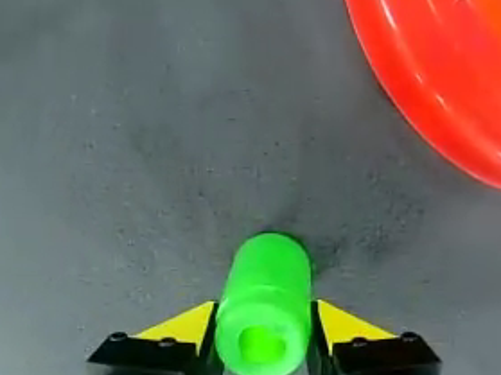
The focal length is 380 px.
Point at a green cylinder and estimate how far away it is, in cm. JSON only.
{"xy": [266, 302], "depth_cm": 8.3}
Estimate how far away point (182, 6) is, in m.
0.128
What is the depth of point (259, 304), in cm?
8.2
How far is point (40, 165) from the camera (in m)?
0.132
